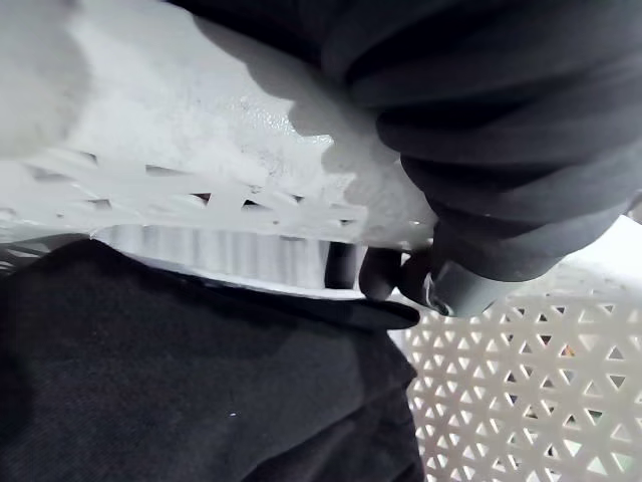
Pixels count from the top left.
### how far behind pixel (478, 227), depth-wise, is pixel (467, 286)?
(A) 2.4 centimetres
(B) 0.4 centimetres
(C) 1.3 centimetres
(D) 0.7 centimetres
A

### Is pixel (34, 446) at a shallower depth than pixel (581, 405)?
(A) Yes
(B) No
A

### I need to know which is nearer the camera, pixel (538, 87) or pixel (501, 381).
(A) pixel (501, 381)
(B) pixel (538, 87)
B

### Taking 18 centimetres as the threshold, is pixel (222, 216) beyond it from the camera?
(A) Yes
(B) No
B

